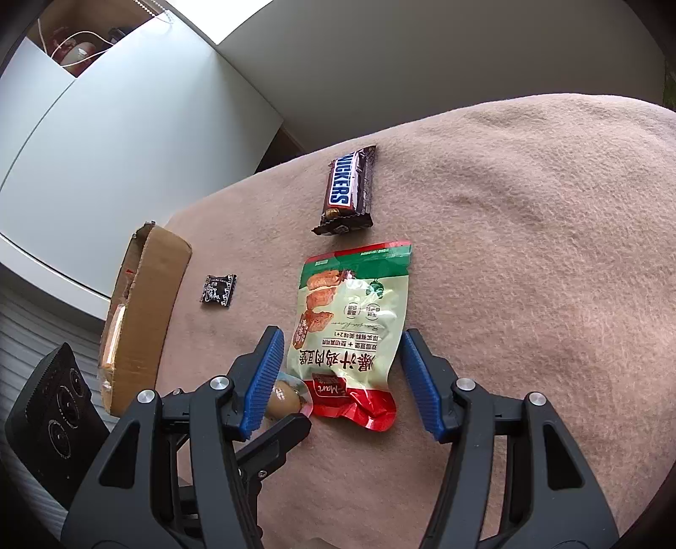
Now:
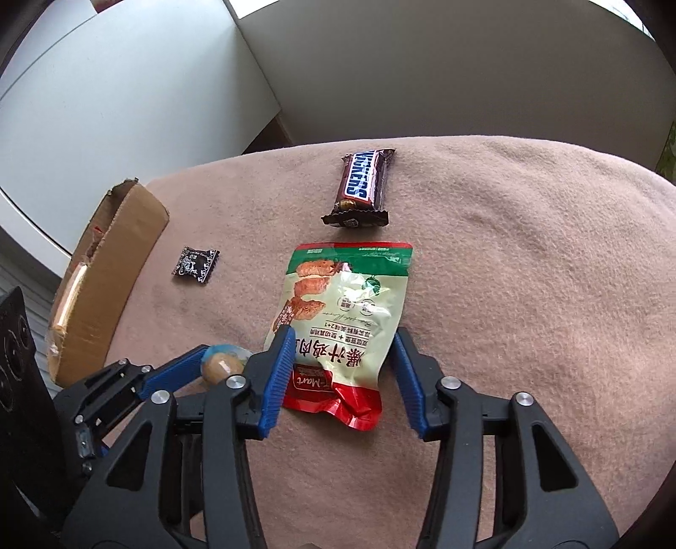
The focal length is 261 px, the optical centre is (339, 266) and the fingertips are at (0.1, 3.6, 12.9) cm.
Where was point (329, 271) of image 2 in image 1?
[335, 280]
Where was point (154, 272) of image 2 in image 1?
[185, 302]
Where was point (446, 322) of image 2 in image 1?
[439, 314]
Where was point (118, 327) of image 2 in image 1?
[162, 357]
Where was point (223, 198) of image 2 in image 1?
[233, 224]
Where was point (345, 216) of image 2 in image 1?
[334, 224]
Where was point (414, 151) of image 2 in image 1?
[396, 142]
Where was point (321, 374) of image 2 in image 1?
[336, 381]
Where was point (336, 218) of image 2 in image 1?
[327, 228]
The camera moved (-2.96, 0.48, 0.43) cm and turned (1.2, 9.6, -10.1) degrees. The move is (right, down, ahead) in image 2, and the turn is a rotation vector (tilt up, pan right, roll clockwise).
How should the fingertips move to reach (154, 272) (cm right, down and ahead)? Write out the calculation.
Same point in image 1: (185, 302)
Lens distortion: too large to triangulate
Depth ≈ 21.8 cm
Right of the camera ≈ -19.0 cm
Down from the camera ≈ 0.6 cm
Offset = (right, down, depth) − fingertips = (-19.0, 0.6, 21.8) − (0.1, 3.6, 12.9) = (-19.1, -3.0, 8.9) cm
Would the fingertips close on that exact spot? no
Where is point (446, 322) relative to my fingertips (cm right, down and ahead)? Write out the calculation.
Same point in image 1: (439, 314)
Lens distortion: small
Without the rotation = (439, 314) rotated by (-1.2, -9.6, 10.1) degrees = (382, 330)
Parallax in x = 382 − 446 = -64 px
Pixels from centre = 382 − 339 = 43 px
Depth = (focal length × move right − pixels from centre × move ahead) / parallax = (261 × (-2.96) − 43 × 0.43) / (-64) = (-772.56 − 18.49) / (-64) = -791.05 / (-64) = 12.4 cm
Right of the camera ≈ 5.5 cm
Down from the camera ≈ 2.8 cm
Offset = (right, down, depth) − fingertips = (5.5, 2.8, 12.4) − (0.1, 3.6, 12.9) = (5.4, -0.8, -0.5) cm
Would the fingertips close on that exact spot? no
